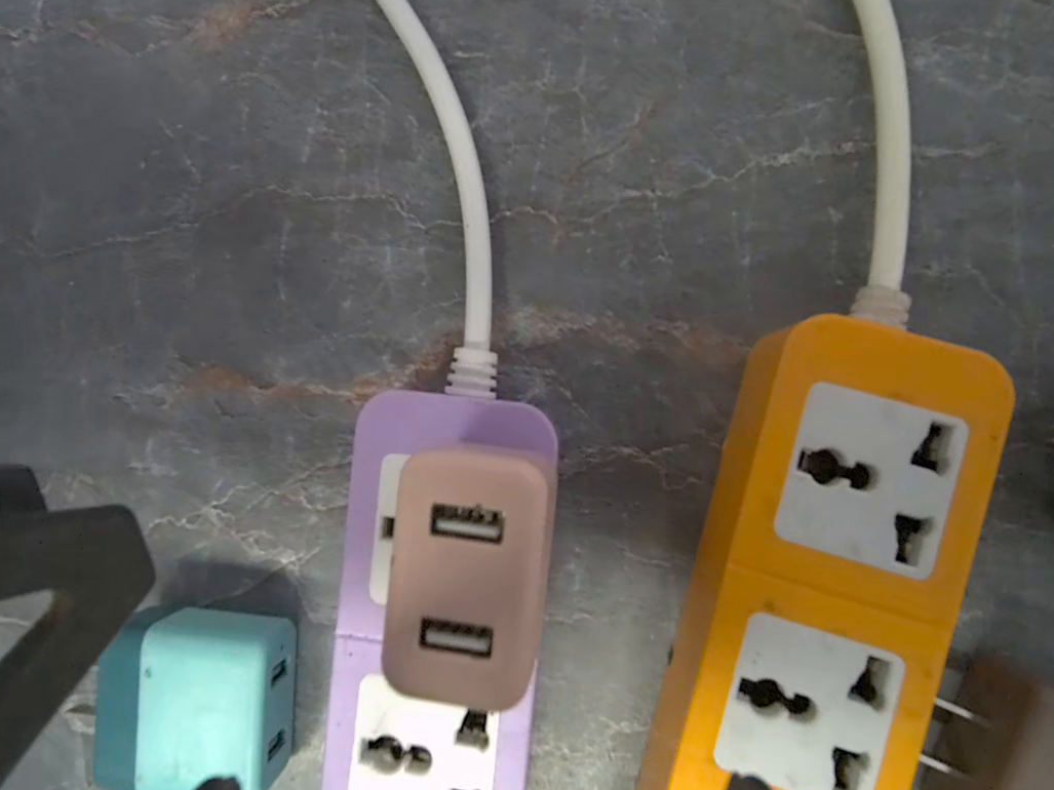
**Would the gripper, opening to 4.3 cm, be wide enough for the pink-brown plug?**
yes

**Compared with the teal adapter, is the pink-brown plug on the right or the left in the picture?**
right

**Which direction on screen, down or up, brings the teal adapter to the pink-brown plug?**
up

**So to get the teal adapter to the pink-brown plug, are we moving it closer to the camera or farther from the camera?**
closer

